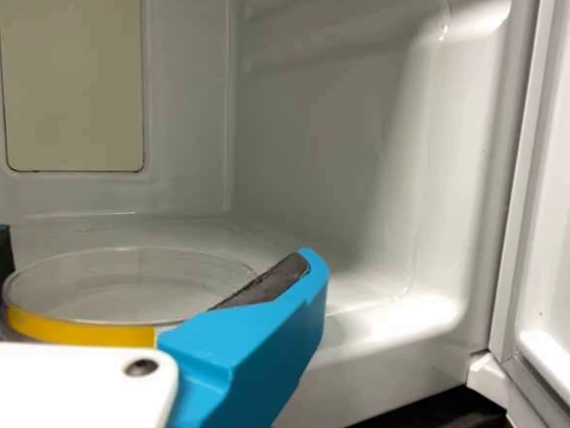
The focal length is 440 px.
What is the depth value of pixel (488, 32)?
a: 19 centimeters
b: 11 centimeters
a
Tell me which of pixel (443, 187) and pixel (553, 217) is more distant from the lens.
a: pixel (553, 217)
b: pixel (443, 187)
b
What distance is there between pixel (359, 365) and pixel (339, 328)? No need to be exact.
2 centimeters
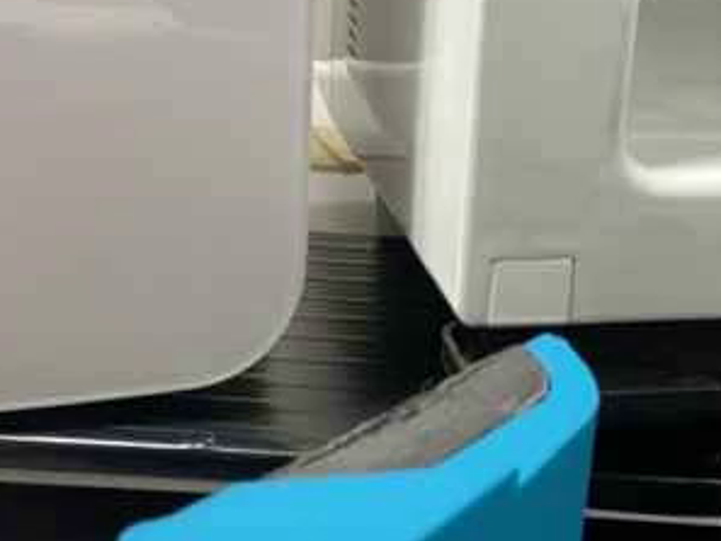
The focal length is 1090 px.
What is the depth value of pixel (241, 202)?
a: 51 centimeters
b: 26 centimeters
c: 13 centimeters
b
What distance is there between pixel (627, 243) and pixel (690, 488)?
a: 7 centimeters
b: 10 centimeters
a
